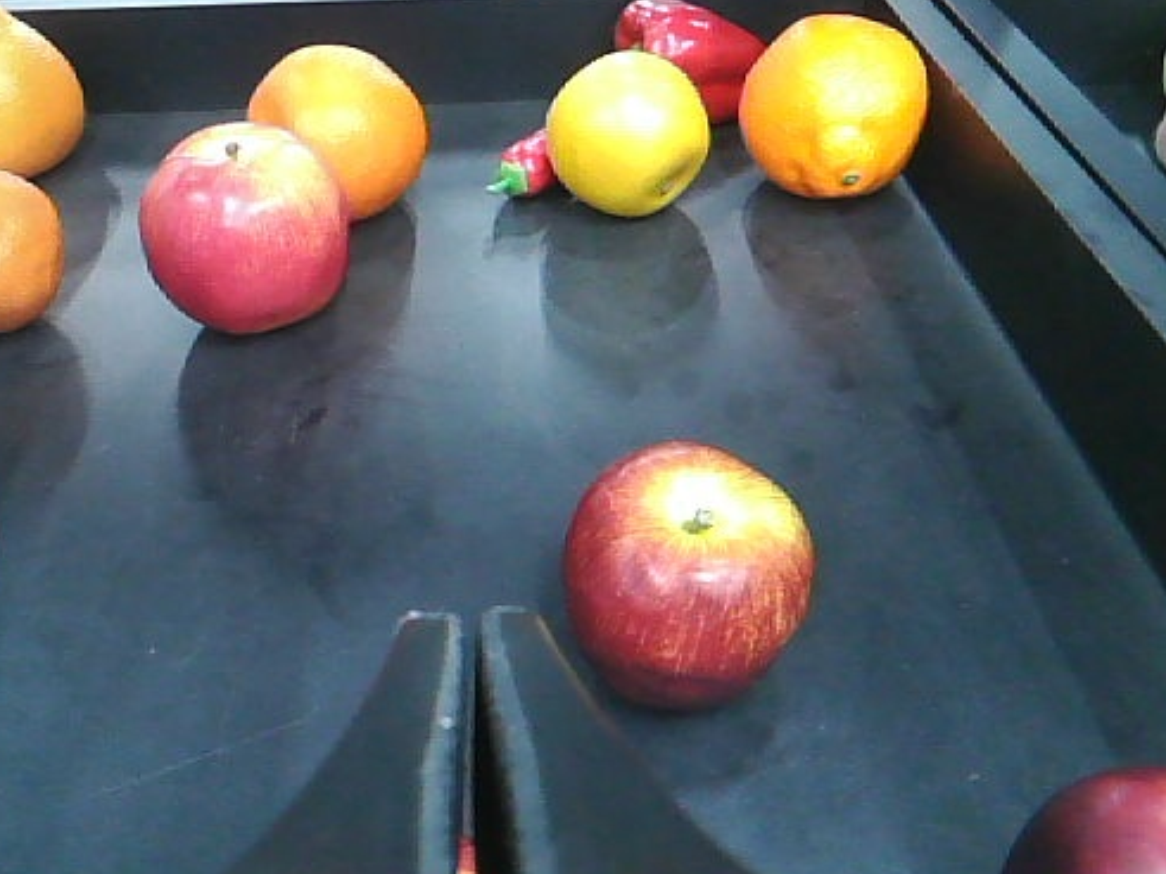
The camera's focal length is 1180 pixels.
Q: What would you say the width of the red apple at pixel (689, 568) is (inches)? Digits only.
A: 2.9
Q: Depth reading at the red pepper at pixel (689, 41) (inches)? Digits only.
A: 27.4
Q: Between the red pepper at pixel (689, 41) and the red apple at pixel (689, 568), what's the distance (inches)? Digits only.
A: 17.7
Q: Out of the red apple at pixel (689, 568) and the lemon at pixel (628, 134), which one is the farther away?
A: lemon
